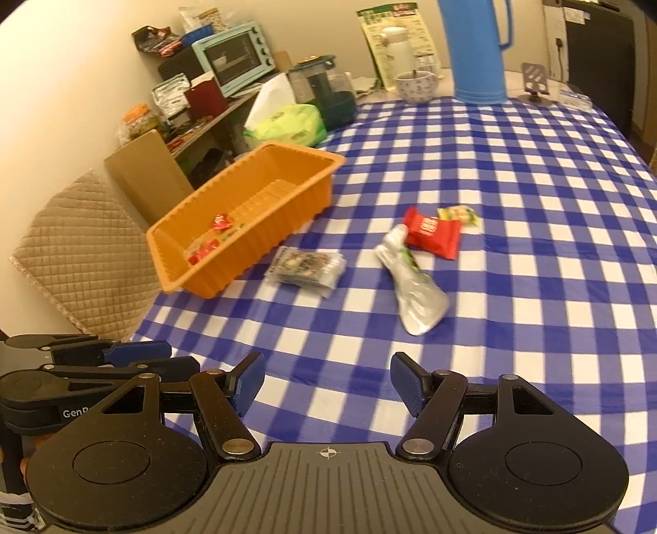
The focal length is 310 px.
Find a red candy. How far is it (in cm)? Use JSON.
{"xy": [432, 234], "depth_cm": 29.9}
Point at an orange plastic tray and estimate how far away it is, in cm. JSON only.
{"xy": [279, 186], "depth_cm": 50.2}
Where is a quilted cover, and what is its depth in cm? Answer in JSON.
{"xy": [83, 251], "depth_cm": 78.1}
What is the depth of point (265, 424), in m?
0.248
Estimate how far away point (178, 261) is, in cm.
42.1
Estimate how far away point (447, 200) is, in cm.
35.5
